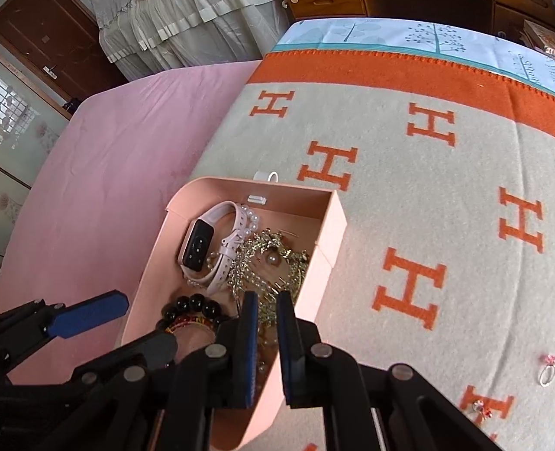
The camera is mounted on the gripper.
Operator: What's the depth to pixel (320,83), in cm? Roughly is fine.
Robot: Approx. 27cm
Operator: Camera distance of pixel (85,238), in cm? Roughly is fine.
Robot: Approx. 56cm
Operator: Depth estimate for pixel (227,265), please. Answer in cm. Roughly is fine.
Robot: Approx. 19cm
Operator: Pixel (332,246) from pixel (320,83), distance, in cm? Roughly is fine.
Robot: Approx. 20cm
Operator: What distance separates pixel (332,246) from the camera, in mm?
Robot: Approx. 167mm
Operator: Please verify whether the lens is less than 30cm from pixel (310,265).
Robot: Yes
